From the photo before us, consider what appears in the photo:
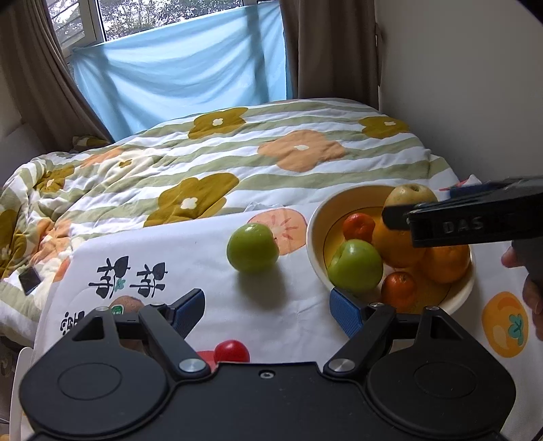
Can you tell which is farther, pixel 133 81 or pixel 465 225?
pixel 133 81

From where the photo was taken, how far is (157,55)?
109.7 cm

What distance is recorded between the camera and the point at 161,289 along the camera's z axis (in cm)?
27.9

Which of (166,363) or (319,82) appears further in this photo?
(319,82)

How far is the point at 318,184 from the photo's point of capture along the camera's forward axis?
0.685 metres

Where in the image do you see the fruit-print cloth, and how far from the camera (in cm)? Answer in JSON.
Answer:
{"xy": [170, 257], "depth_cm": 31.3}

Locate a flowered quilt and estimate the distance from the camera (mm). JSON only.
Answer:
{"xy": [272, 152], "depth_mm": 817}

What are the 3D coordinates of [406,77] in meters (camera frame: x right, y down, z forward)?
(0.674, -0.765, 0.915)

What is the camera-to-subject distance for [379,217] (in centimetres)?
30.9

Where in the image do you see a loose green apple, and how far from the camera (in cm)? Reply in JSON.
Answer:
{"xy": [252, 247], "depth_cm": 25.7}

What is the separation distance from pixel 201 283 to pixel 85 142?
1.592 metres

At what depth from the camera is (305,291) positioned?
258 millimetres

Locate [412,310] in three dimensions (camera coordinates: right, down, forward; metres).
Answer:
(0.142, 0.074, 0.210)

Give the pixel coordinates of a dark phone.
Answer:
(29, 280)

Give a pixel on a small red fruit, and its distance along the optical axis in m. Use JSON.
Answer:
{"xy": [231, 351], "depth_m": 0.199}

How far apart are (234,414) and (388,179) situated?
72.6 cm

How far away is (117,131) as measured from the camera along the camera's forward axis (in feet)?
4.475

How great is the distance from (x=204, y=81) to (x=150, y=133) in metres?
0.496

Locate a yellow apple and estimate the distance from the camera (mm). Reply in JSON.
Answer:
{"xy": [412, 193], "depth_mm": 250}

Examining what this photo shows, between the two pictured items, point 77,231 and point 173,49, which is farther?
point 173,49

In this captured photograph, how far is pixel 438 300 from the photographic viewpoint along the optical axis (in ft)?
0.703

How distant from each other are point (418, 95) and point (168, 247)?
3.936 feet

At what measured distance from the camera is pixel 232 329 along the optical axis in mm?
238
